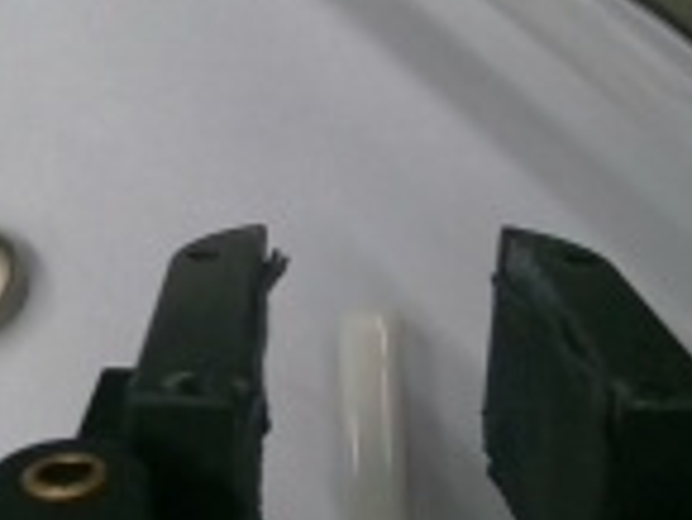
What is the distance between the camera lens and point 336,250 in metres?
0.14

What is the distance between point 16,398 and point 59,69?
0.168 feet

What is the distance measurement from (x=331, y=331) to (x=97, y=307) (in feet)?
0.10

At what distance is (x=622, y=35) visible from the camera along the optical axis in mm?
149

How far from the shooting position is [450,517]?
125 millimetres

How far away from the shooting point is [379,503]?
126 mm

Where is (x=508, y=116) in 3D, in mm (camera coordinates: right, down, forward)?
(22, -20, 145)

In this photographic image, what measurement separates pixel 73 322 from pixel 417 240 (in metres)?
0.05

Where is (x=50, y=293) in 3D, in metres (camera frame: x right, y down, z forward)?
(-0.041, 0.005, 0.140)

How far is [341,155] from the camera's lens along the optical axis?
14.5cm

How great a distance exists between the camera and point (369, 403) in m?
0.13

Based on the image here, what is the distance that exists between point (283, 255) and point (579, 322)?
69 millimetres

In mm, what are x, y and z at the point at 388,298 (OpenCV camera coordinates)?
(5, 5, 136)

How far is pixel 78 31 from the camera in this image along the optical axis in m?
0.16

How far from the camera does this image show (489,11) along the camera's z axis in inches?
6.00

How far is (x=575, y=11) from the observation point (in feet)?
0.50
